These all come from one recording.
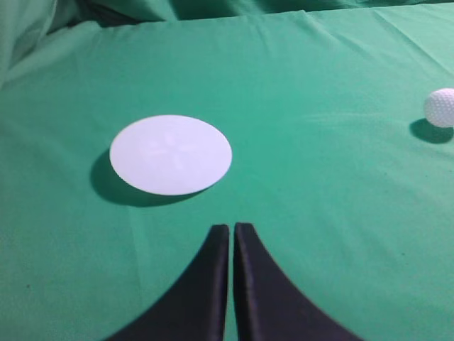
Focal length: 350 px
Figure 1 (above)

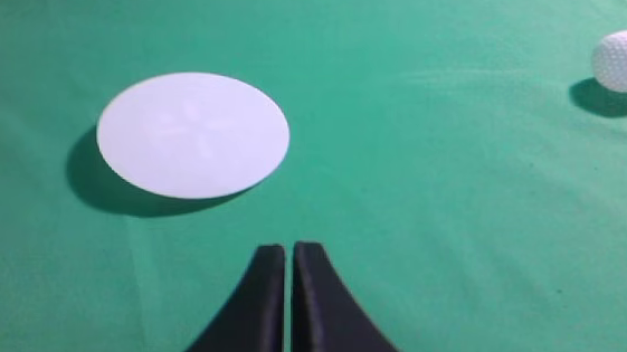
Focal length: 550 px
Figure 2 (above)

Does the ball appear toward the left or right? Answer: right
